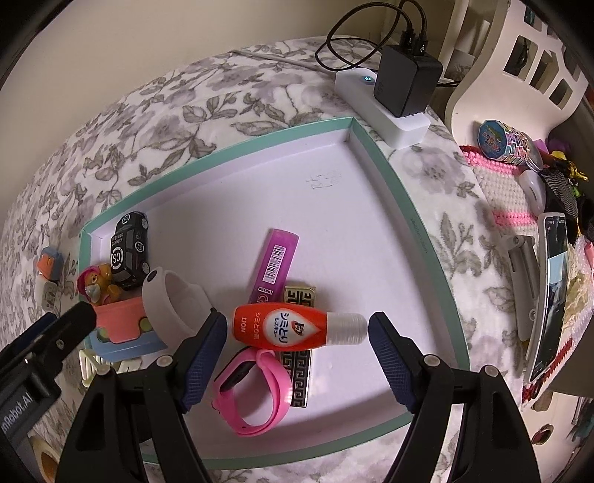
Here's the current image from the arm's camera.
The surface at (349, 248) is how far from the camera? Reply in plain English.
=> Looking through the camera, the surface at (349, 248) is about 16.5 centimetres away.
The red-orange bottle @ (282, 327) is how far from the camera? Reply in plain English.
=> Looking through the camera, the red-orange bottle @ (282, 327) is about 11.8 centimetres away.
The teal-rimmed white tray @ (405, 207) is how far from the camera? Reply in plain English.
=> Looking through the camera, the teal-rimmed white tray @ (405, 207) is about 15.0 centimetres away.
The surface at (276, 206) is how far from the camera? Reply in plain English.
=> Looking through the camera, the surface at (276, 206) is about 17.8 centimetres away.
The pink wristband @ (260, 394) is how far from the camera? Reply in plain English.
=> Looking through the camera, the pink wristband @ (260, 394) is about 14.0 centimetres away.
The white power strip @ (402, 131) is how far from the camera? Reply in plain English.
=> Looking through the camera, the white power strip @ (402, 131) is about 17.0 centimetres away.
What's the as-the-crow-flies distance from the teal-rimmed white tray @ (405, 207) to the purple case @ (275, 259)? Reply in plain English.
=> The distance from the teal-rimmed white tray @ (405, 207) to the purple case @ (275, 259) is 10.1 centimetres.
